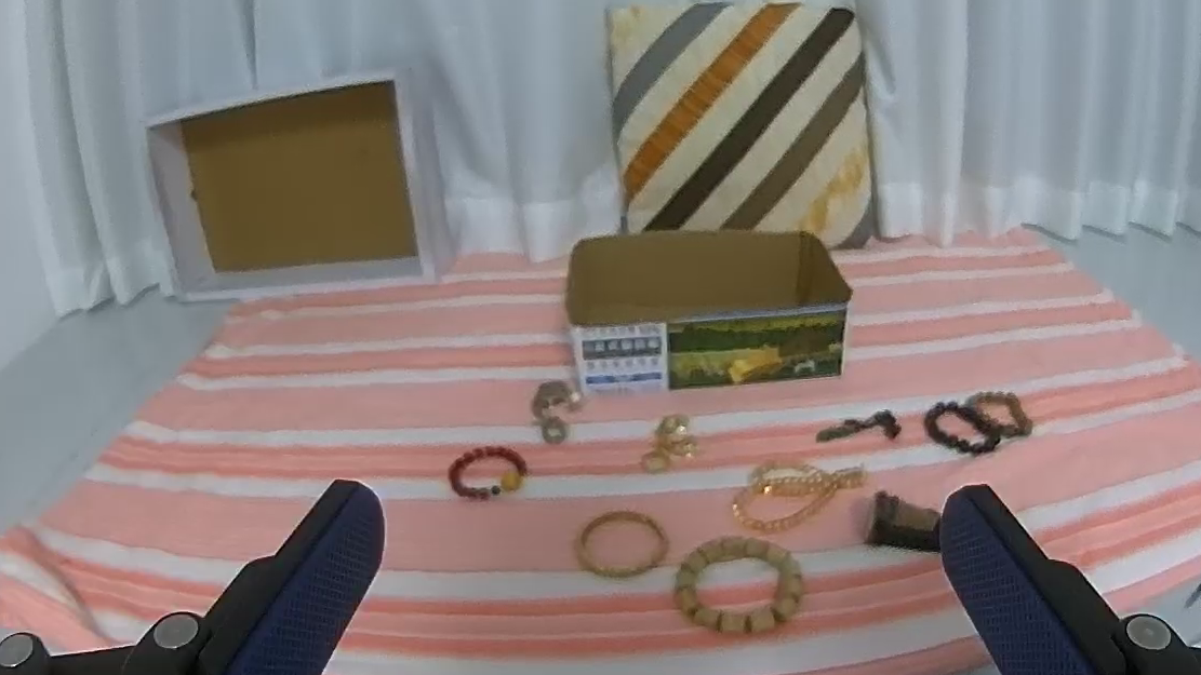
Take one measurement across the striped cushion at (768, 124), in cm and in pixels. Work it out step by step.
True size ≈ 38.1 cm
Endpoints: (615, 132), (866, 120)
Apparent size = √((866 - 615)² + (132 - 120)²) = 251 px
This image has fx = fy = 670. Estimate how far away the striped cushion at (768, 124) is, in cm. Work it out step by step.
Distance from the camera = focal length × true size / apparent size = 670 × 38.1 / 251 = 101.7 cm
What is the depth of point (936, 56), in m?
0.910
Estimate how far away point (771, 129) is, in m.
0.937
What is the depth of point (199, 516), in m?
0.476
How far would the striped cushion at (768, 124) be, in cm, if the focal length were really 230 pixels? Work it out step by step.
Distance from the camera = focal length × true size / apparent size = 230 × 38.1 / 251 = 34.9 cm
